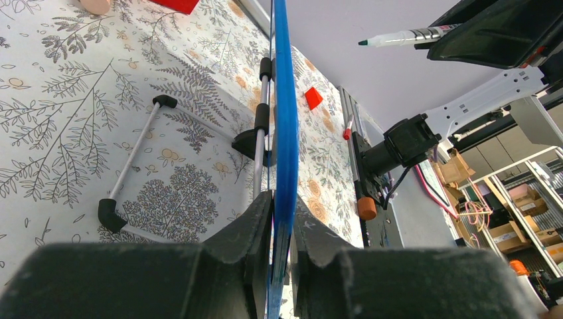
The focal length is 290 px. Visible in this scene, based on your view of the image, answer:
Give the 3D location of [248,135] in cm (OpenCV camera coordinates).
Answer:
(-4.2, -3.2, 34.7)

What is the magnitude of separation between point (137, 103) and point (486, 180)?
4.690 meters

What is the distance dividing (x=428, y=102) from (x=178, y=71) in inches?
30.99

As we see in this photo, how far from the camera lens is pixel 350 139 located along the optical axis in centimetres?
65.7

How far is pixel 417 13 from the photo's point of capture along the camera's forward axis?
70.4cm

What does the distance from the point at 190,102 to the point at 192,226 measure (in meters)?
0.153

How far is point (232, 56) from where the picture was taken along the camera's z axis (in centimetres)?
46.5

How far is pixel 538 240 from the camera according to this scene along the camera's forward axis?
3376 millimetres

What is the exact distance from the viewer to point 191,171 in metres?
0.281

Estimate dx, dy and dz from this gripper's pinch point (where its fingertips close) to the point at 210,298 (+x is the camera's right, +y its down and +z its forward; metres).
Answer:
(-0.009, 0.003, -0.104)

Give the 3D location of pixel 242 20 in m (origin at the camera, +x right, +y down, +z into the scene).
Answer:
(-0.082, -0.287, 0.577)

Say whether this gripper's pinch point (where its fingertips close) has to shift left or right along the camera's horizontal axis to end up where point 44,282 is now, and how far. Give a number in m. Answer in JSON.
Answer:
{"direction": "left", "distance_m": 0.024}

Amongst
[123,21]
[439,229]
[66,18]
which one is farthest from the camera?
[439,229]

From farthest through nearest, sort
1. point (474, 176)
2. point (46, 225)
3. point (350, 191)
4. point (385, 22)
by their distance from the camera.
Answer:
point (474, 176)
point (385, 22)
point (350, 191)
point (46, 225)

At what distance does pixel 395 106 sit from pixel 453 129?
1.280 feet

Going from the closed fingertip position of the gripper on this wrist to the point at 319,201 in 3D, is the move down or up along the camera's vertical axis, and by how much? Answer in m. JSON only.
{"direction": "down", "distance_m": 0.039}

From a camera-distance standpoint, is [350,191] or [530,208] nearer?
[350,191]

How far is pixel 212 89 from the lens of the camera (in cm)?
37.9

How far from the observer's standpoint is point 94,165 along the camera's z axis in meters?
0.216

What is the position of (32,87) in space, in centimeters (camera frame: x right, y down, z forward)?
(-18.9, -5.7, 21.3)

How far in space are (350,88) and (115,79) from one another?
700mm

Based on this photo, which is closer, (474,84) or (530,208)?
(474,84)

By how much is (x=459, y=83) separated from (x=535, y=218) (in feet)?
12.721

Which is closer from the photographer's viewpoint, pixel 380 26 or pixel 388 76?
pixel 380 26

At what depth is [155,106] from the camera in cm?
28.9

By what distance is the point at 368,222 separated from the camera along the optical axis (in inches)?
19.63

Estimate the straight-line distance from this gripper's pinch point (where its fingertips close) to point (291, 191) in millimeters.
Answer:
68
